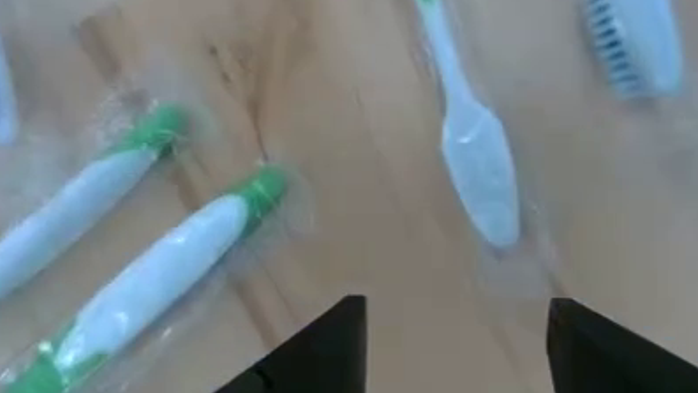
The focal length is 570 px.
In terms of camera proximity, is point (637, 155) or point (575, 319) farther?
point (637, 155)

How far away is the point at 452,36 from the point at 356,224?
5.1cm

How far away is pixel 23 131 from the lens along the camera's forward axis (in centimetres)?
15.3

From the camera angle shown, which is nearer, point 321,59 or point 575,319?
point 575,319

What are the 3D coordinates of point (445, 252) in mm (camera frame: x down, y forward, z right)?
(14, 140, 24)

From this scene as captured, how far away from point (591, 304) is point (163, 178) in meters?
0.111

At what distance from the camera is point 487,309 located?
0.139m

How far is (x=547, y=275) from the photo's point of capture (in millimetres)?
136

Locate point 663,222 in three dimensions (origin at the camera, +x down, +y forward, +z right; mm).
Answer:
(6, 132, 77)

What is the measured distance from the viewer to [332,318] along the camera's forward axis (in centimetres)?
9.4

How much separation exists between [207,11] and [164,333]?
3.15 inches

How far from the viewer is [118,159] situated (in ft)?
0.472

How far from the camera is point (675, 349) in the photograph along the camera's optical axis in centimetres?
13.3

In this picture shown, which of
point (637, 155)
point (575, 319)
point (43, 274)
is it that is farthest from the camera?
point (43, 274)

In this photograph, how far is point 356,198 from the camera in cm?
14.2

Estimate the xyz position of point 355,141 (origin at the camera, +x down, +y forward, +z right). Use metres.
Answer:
(-0.013, 0.141, 0.002)

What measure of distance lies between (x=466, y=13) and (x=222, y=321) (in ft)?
0.319

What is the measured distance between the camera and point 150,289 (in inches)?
5.56

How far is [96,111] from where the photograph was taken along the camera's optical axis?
15.0 centimetres

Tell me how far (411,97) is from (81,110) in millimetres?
83

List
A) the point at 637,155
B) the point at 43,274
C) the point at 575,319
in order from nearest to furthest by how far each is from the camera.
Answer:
1. the point at 575,319
2. the point at 637,155
3. the point at 43,274
